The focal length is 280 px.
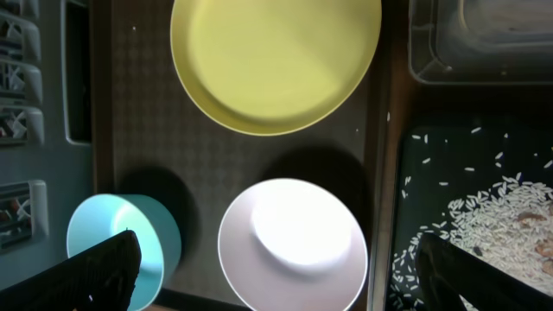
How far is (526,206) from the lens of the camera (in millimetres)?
210

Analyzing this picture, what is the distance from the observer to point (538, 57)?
0.198 meters

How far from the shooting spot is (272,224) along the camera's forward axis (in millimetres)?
267

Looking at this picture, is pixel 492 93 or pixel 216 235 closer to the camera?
pixel 492 93

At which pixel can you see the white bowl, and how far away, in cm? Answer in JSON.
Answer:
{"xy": [292, 242], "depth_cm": 26.3}

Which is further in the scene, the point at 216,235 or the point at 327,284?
the point at 216,235

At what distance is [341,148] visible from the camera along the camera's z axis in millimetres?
245

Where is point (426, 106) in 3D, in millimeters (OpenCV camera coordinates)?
(123, -38, 224)

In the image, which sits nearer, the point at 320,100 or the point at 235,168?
the point at 320,100

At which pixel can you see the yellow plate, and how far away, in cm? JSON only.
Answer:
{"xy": [275, 60], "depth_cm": 25.4}

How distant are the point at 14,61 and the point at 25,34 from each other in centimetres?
2.7

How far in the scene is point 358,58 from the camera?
0.229 metres

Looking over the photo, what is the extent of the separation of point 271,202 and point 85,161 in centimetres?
21.7

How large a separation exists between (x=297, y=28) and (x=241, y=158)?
129 millimetres

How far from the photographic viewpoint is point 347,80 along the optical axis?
0.233 m

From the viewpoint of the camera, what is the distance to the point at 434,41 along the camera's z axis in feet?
0.714

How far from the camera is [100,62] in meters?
0.305

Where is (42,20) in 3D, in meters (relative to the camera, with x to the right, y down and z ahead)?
(-0.220, -0.128, 0.265)
